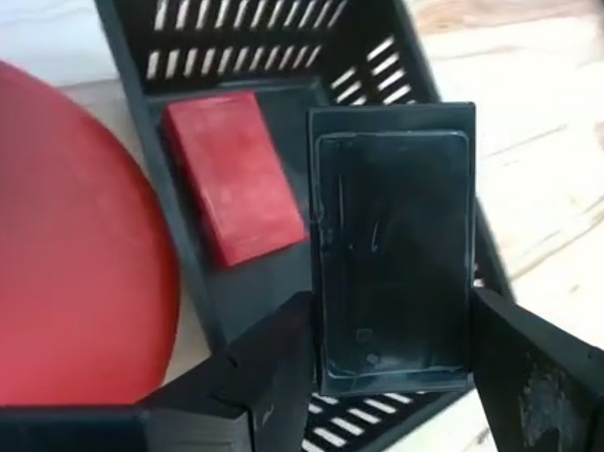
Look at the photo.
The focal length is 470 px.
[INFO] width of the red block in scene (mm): 34
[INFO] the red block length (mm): 60
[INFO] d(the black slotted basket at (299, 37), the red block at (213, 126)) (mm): 54
